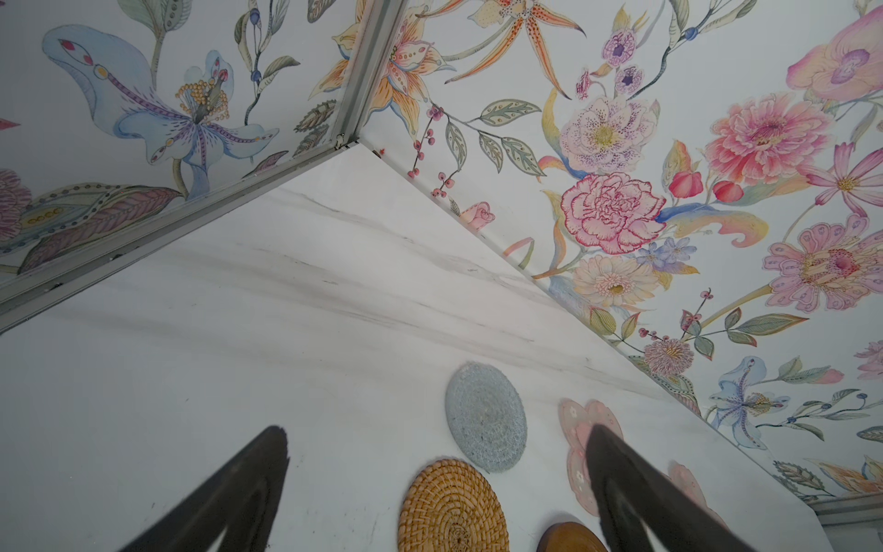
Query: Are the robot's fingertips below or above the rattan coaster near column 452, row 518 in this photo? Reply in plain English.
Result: The robot's fingertips appear above the rattan coaster near column 452, row 518 in the photo.
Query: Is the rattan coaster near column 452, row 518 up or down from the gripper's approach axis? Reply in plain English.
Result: In gripper coordinates, the vertical direction toward the rattan coaster near column 452, row 518 is down.
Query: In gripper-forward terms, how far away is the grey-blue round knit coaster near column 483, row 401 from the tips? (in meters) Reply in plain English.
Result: Along where the gripper points, the separation between its tips and the grey-blue round knit coaster near column 483, row 401 is 0.187 meters.
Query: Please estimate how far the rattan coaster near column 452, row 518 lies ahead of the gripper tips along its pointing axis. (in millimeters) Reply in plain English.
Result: Ignoring sideways offset, the rattan coaster near column 452, row 518 is ahead of the fingertips along the gripper's pointing direction by 85 millimeters.
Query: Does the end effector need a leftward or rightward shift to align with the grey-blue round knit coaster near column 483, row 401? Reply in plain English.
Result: Aligning the TCP with the grey-blue round knit coaster near column 483, row 401 requires a shift to the right.
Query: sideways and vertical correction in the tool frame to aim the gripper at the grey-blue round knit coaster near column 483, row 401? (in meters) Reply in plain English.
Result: The sideways and vertical offset from the gripper's axis to the grey-blue round knit coaster near column 483, row 401 is 0.055 meters to the right and 0.193 meters down.
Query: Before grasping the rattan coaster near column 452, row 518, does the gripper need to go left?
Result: No
